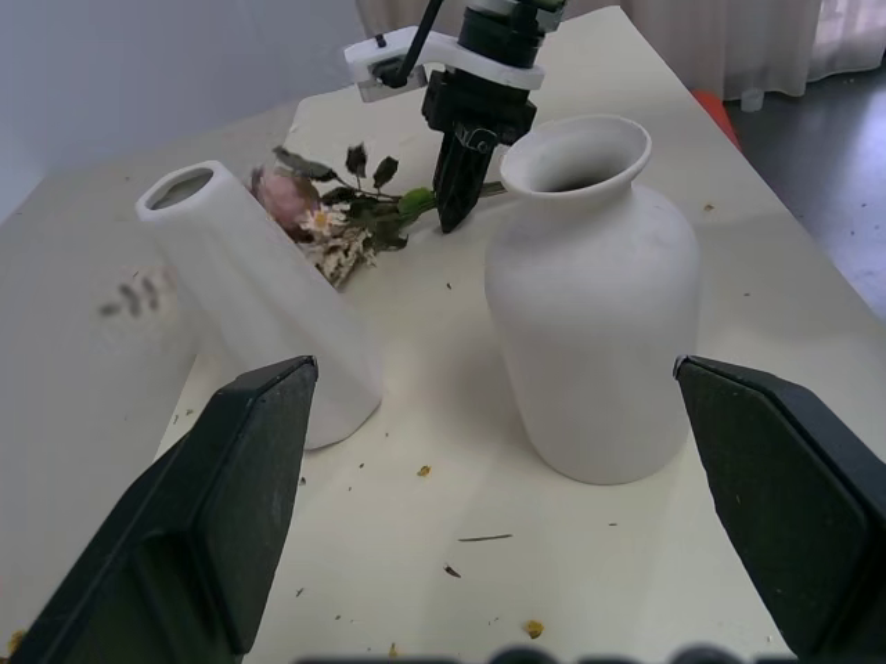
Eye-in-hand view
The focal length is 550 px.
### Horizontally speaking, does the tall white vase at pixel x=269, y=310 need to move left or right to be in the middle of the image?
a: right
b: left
a

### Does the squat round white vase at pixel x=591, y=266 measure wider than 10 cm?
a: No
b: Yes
a

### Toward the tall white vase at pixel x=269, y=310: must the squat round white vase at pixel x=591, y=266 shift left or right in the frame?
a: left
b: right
a

